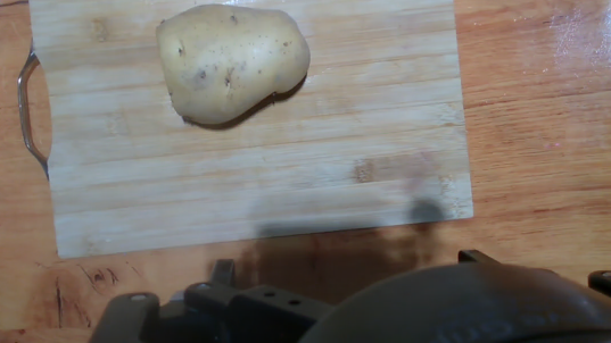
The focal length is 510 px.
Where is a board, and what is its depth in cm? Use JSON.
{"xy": [344, 160], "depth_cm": 41.1}
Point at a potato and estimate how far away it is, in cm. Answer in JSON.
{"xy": [232, 48], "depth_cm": 34.8}
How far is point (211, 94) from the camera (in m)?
0.351
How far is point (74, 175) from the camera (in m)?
0.412
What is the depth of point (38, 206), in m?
0.429
